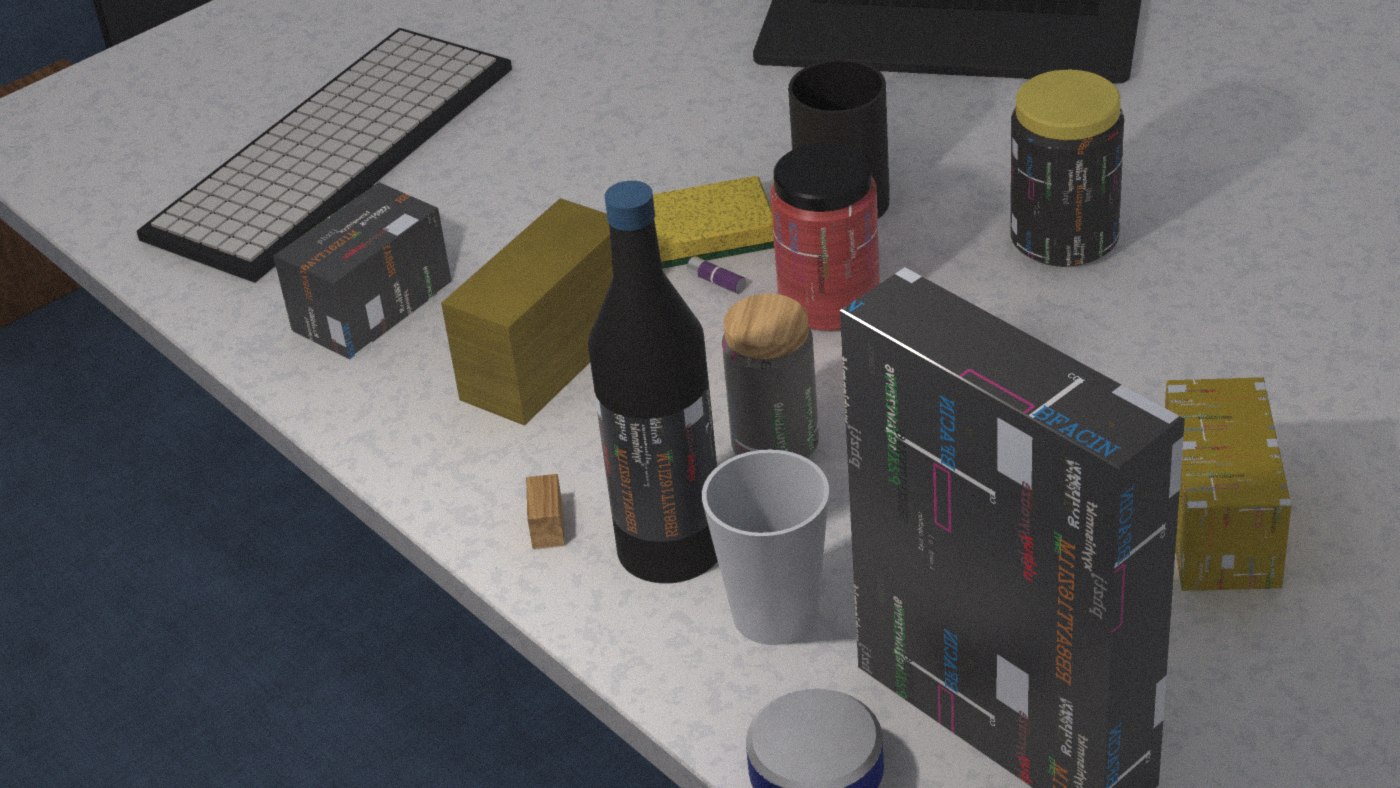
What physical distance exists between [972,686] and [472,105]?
873 mm

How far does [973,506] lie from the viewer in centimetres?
135.1

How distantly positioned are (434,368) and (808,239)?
0.309 m

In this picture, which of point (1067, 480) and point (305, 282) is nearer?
point (1067, 480)

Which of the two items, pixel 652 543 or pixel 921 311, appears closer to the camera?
pixel 921 311

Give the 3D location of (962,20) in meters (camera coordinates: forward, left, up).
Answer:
(2.128, -0.238, 0.338)

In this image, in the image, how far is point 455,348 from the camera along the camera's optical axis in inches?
69.01

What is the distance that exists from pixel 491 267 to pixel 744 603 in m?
0.366

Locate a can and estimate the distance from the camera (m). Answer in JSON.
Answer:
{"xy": [815, 742], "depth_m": 1.453}

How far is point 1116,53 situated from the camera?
2.066m

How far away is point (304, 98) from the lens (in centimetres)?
213.7

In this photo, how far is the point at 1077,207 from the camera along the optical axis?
1813 mm

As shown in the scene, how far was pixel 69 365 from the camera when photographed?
2919 mm

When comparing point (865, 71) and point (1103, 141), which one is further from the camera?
point (865, 71)

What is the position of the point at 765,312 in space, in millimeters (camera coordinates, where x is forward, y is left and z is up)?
(1649, -46, 57)

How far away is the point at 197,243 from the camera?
195.1 cm

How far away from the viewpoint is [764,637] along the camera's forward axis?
1.563 m

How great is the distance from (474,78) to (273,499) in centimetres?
76.5
